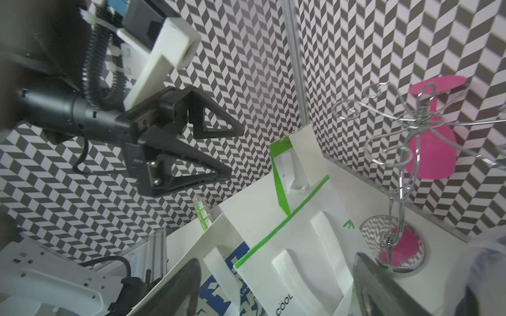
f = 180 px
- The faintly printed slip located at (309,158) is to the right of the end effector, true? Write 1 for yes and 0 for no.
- 1
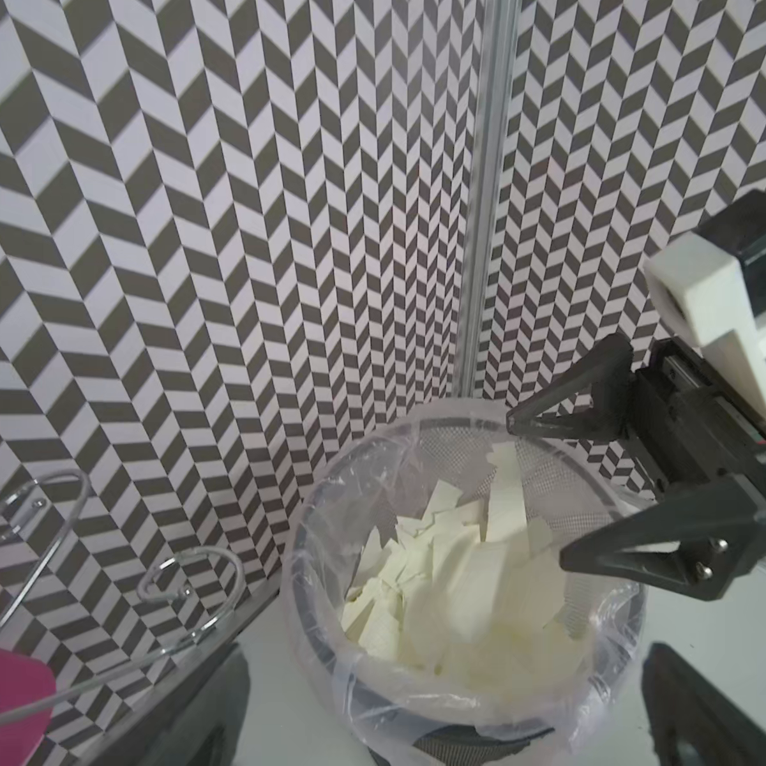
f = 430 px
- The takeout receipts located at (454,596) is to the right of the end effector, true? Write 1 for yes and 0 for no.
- 1
